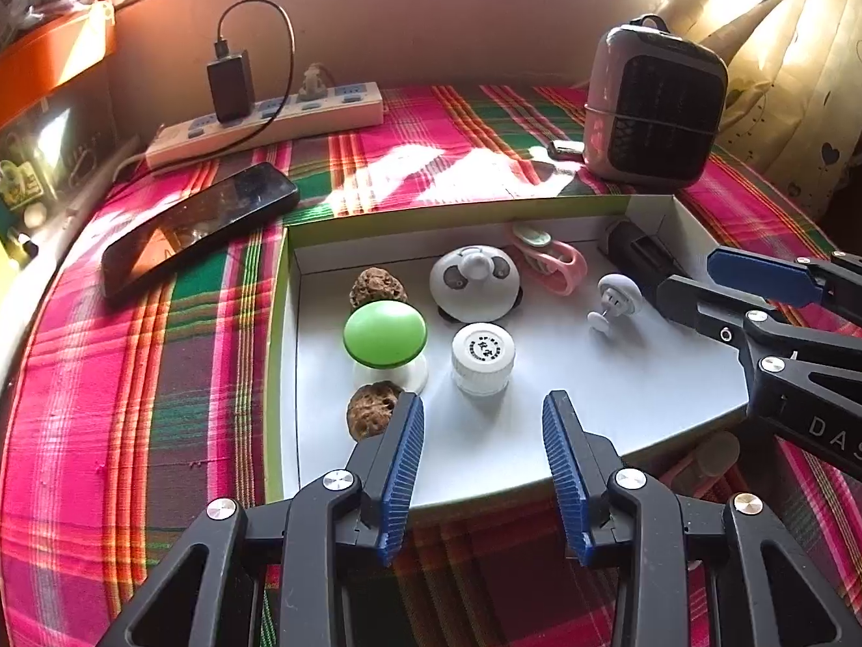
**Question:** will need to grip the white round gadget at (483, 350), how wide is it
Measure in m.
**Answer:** Just about 0.026 m.

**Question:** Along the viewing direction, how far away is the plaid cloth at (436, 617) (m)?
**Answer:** 0.109 m from the camera.

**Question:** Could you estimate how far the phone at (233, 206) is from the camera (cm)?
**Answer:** Close to 23.8 cm.

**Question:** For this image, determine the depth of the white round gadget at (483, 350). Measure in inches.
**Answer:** Looks like 6.5 in.

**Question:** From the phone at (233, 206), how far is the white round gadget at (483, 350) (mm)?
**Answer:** My estimate is 208 mm.

